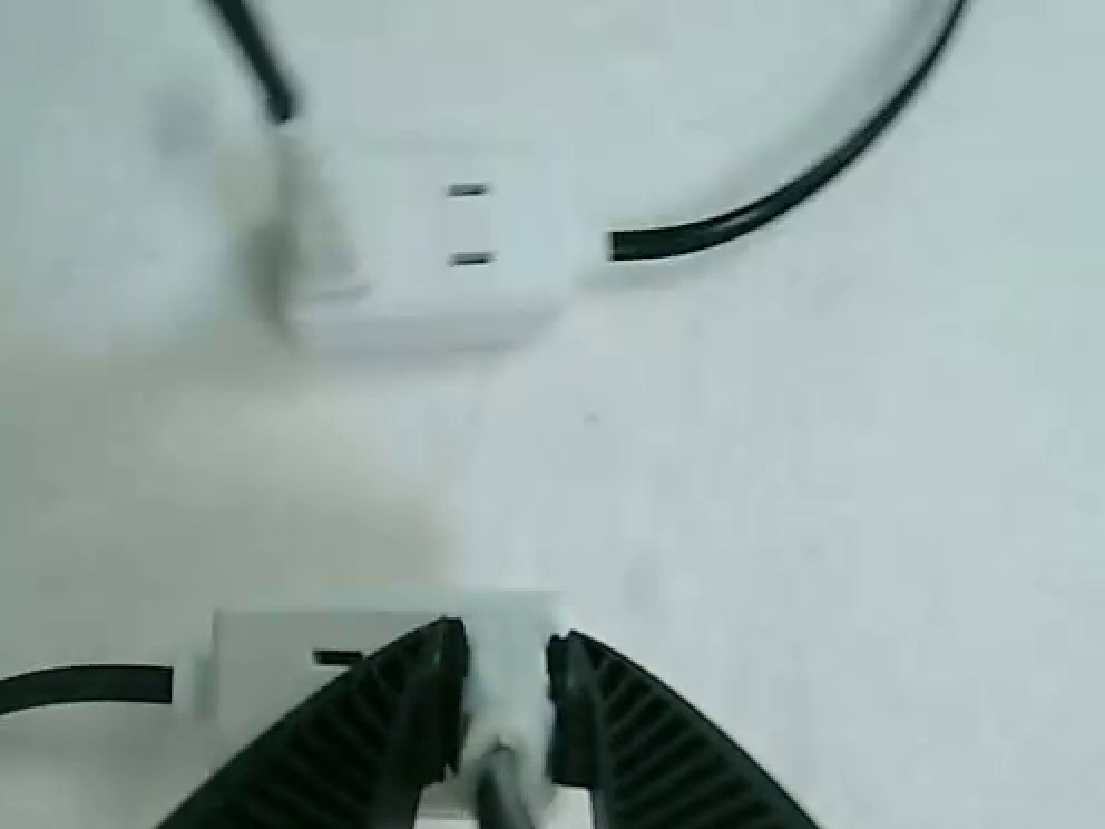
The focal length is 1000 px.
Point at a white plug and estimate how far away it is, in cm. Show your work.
Pixel: (424, 246)
Endpoints: (441, 148), (441, 348)
Span in pixels = 348 - 148 = 200 px
Real span ≈ 3.3 cm
Distance = focal length * real span / span in pixels = 1000 * 3.3 / 200 = 16.5 cm
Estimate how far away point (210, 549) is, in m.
0.173
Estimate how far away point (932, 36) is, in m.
0.207
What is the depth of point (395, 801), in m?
0.107
